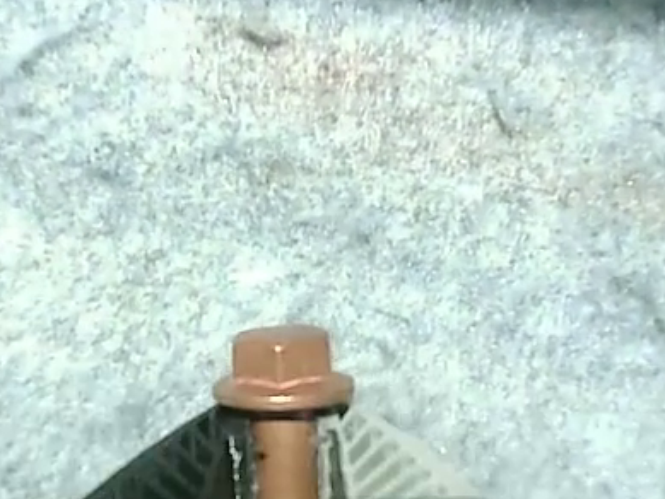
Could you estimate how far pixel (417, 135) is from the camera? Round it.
5 inches
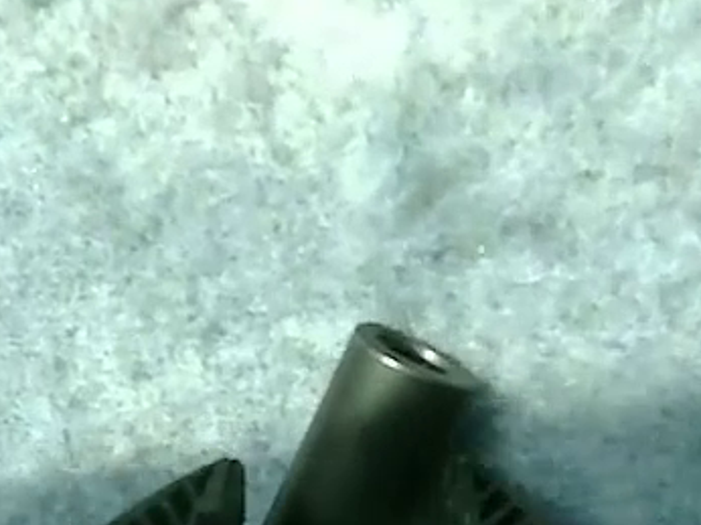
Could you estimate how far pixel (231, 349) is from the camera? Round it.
5 inches
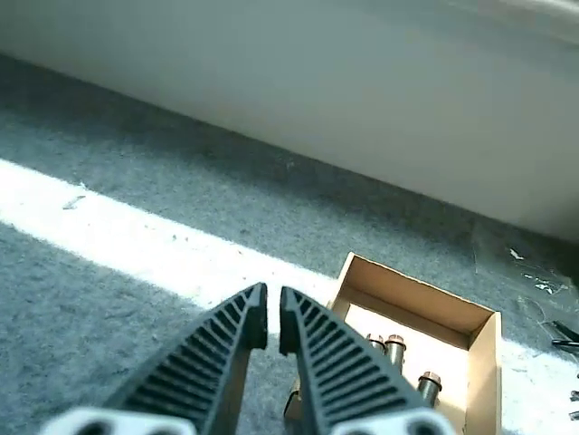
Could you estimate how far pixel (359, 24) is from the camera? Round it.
18 inches
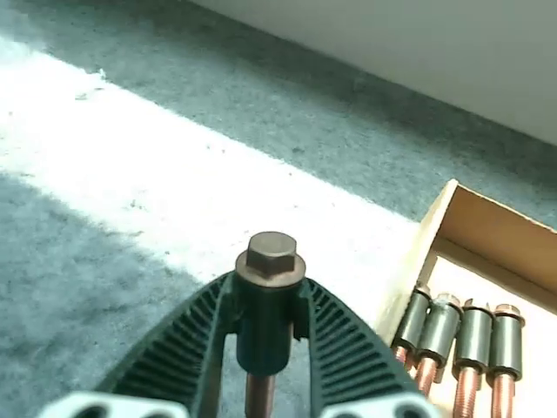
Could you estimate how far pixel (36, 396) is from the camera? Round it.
7 inches
